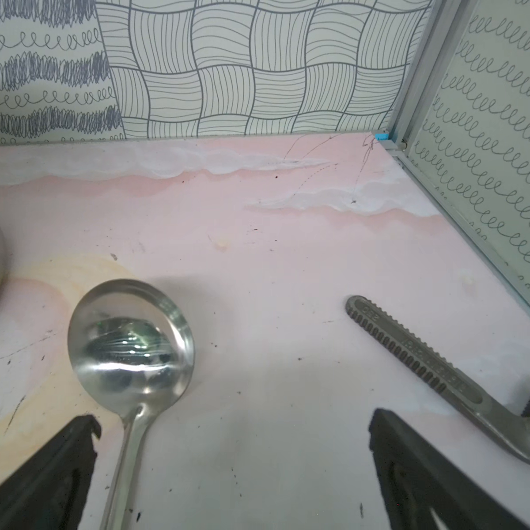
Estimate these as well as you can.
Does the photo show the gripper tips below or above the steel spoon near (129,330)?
In the photo, the gripper tips are below the steel spoon near (129,330).
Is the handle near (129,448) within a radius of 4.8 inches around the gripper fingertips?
Yes
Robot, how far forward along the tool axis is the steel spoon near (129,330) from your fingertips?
Moving straight along its axis, the tool tip reaches the level of the steel spoon near (129,330) after 6.7 centimetres.
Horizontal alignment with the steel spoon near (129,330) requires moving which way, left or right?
Relative to the end effector, the steel spoon near (129,330) falls on the left.
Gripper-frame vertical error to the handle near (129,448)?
In the gripper's own frame, the vertical correction needed to align with the handle near (129,448) is 6.6 centimetres down.
